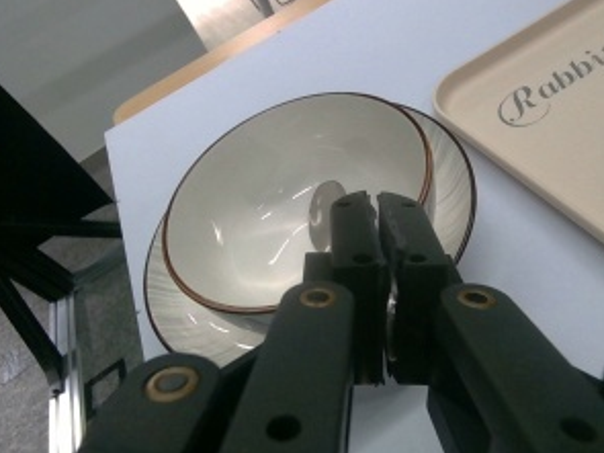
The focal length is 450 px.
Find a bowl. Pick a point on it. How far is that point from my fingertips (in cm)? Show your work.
Where the fingertips would meet: pixel (361, 222), depth ≈ 10.8 cm
Bowl: pixel (342, 138), depth ≈ 21.8 cm
Ahead = object depth - fingertip depth = 21.8 - 10.8 = 11.0 cm
Right of the fingertips ≈ -0.4 cm
Down from the fingertips ≈ -4.6 cm
Distance = sqrt(ahead^2 + right^2 + down^2) = sqrt(11.0^2 + (-0.4)^2 + (-4.6)^2) = 11.9 cm
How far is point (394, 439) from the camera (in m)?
0.180
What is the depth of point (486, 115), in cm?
27.7
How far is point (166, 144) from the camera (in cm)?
38.9
